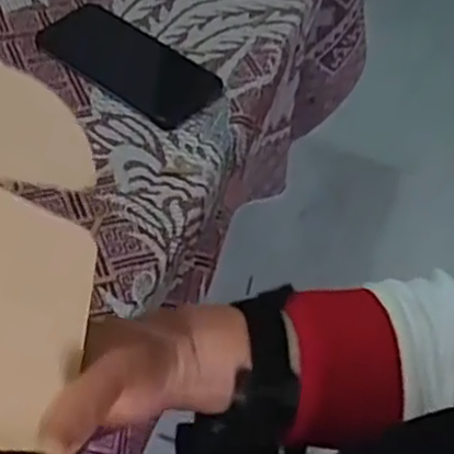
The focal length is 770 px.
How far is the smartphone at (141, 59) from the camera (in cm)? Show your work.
Edge pixels: (58, 19), (201, 111)
Physical size across the line of sight ≈ 15.1 cm
Size in pixels = sqrt((201 - 58)^2 + (111 - 19)^2) = 170 px
Distance = focal length * physical size / size in pixels = 770 * 15.1 / 170 = 68.4 cm
